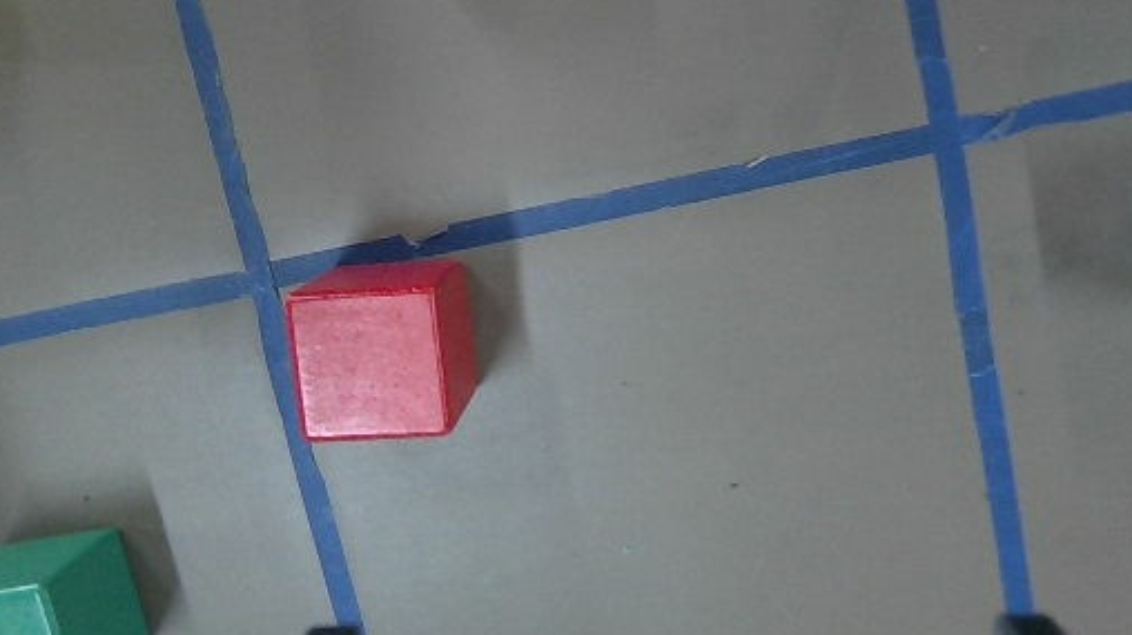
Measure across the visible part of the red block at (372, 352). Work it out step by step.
Physical size ≈ 5.9 cm
Endpoints: (295, 359), (472, 344)
Size in the image = sqrt((472 - 295)^2 + (359 - 344)^2) = 178 px
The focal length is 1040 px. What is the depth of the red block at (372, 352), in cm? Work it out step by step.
Distance from the camera = focal length * physical size / size in the image = 1040 * 5.9 / 178 = 34.5 cm
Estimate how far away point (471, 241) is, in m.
0.366
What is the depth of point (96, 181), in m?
0.370
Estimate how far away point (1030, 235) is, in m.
0.353
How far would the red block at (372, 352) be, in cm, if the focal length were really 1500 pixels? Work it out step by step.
Distance from the camera = focal length * physical size / size in the image = 1500 * 5.9 / 178 = 49.7 cm
